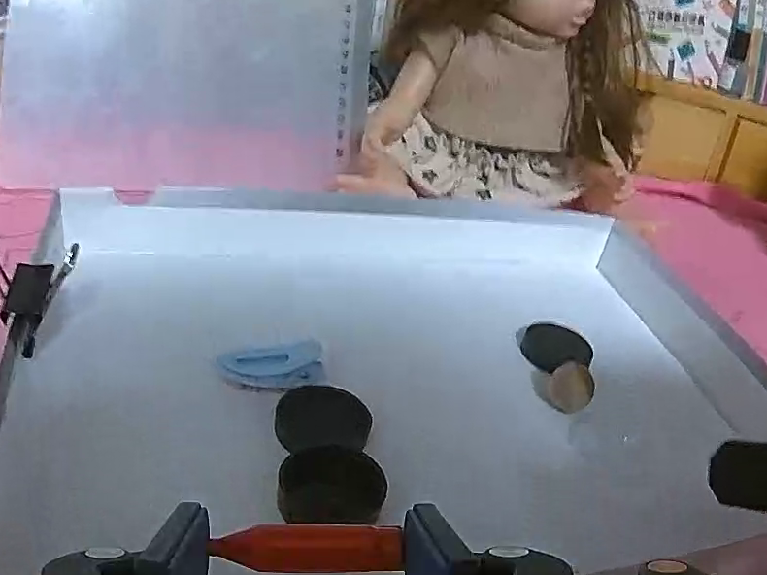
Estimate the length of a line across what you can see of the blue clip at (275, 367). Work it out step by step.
True span ≈ 3.8 cm
Endpoints: (222, 375), (323, 361)
Span in the image = √((323 − 222)² + (375 − 361)²) = 102 px
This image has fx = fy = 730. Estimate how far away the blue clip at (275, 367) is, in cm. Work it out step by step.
Depth = focal length × true span ÷ span in the image = 730 × 3.8 ÷ 102 = 27.2 cm
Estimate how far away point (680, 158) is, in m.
0.539
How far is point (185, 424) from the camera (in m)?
0.248
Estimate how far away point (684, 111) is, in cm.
51.7
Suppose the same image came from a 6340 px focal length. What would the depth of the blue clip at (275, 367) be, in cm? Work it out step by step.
Depth = focal length × true span ÷ span in the image = 6340 × 3.8 ÷ 102 = 236.2 cm
